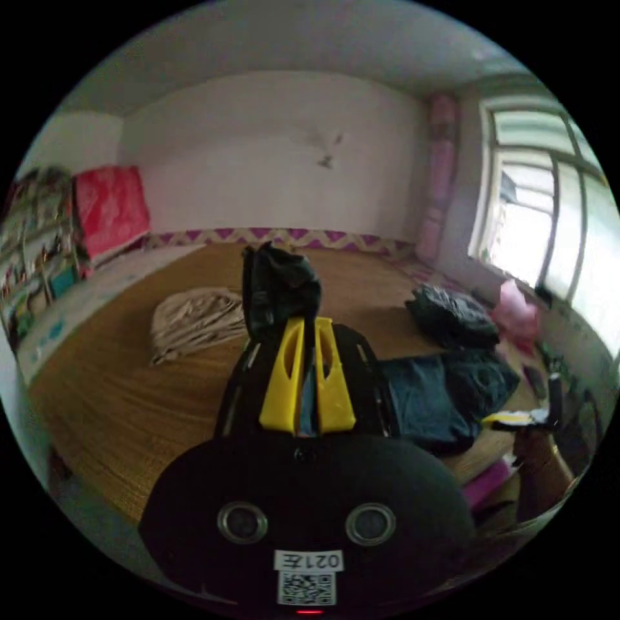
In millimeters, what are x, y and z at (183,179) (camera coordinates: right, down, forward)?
(-1528, -1579, 1418)

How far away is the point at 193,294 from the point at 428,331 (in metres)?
1.125

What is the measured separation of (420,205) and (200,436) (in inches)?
106.05

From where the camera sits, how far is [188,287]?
91.8cm

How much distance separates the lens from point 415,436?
0.366m

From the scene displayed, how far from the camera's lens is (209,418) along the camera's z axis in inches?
14.45

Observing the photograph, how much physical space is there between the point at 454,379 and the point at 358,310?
537mm

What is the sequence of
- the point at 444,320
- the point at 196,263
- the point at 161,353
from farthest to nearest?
1. the point at 196,263
2. the point at 444,320
3. the point at 161,353

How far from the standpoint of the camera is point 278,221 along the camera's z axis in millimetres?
1879

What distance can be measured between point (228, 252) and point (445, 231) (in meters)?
2.277

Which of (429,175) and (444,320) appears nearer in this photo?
(444,320)

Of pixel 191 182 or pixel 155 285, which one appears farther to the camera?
pixel 191 182

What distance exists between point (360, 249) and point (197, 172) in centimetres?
216.1

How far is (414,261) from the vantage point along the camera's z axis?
6.515 feet

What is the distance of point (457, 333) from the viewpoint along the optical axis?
2.126 feet

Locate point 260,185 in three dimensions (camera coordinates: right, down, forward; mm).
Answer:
(-582, -1408, 1627)

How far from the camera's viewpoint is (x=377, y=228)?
1960 millimetres

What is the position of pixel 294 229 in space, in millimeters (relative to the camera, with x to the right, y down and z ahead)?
(-222, -976, 1943)

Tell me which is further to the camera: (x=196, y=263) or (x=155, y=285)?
(x=196, y=263)

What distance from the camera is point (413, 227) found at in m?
1.939

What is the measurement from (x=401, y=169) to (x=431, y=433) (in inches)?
95.77

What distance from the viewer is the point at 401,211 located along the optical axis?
6.029ft

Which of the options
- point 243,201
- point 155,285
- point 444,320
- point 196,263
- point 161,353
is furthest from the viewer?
point 243,201
